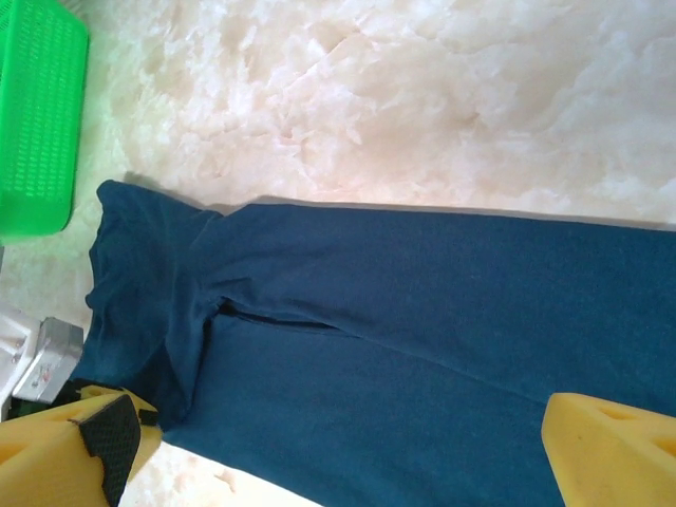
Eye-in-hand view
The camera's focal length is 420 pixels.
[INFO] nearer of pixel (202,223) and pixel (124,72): pixel (202,223)
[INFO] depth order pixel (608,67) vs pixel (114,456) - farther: pixel (608,67)
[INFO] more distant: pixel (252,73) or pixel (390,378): pixel (252,73)
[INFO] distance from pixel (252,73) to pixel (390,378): 29.8 centimeters
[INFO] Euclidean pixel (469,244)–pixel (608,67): 12.3 centimeters
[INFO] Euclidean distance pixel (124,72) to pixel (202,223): 28.3 centimeters
